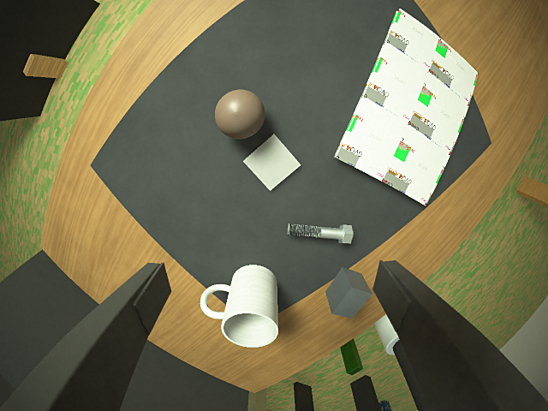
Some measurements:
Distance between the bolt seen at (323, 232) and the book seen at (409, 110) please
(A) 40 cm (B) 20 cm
(B)
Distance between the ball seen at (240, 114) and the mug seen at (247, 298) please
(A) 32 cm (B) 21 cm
(B)
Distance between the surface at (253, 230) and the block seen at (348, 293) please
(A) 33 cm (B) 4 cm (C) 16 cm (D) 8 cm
(C)
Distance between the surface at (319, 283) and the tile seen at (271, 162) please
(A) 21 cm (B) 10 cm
(A)
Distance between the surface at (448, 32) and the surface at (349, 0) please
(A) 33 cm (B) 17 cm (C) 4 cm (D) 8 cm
(B)
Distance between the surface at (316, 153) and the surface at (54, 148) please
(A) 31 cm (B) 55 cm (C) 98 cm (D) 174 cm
(D)
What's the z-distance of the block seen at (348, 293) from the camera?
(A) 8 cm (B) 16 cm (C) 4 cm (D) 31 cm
(D)
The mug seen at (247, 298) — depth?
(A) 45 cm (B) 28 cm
(B)
